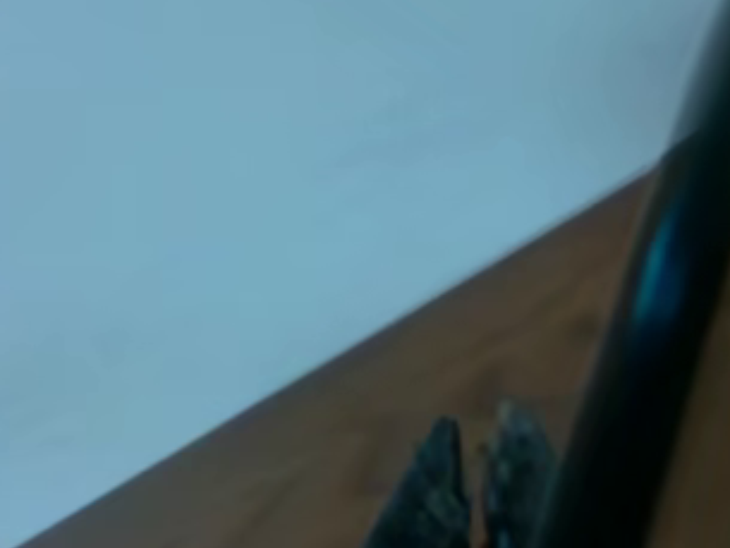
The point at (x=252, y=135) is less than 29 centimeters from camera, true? nope
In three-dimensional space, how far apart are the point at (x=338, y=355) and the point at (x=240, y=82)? ~0.248 meters
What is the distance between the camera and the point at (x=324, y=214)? ~0.445 meters
